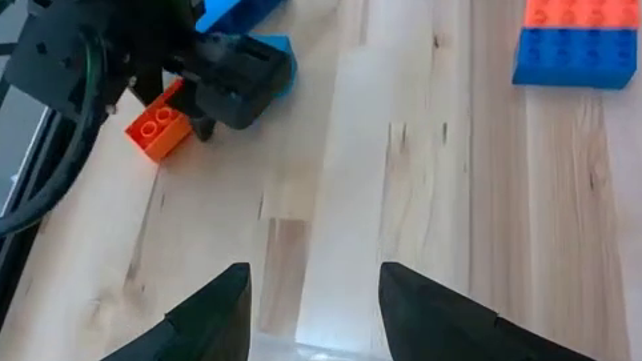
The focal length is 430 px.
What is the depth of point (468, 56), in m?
0.309
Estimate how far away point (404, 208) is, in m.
0.279
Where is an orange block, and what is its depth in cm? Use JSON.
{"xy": [565, 7], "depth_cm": 28.0}
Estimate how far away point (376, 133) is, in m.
0.305
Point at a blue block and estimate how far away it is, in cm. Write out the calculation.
Position in the image: (568, 57)
Edges: (575, 29), (575, 85)
Size in the image = 85 - 29 = 56 px
True size ~ 3.5 cm
Distance from the camera = focal length * true size / size in the image = 430 * 3.5 / 56 = 26.9 cm
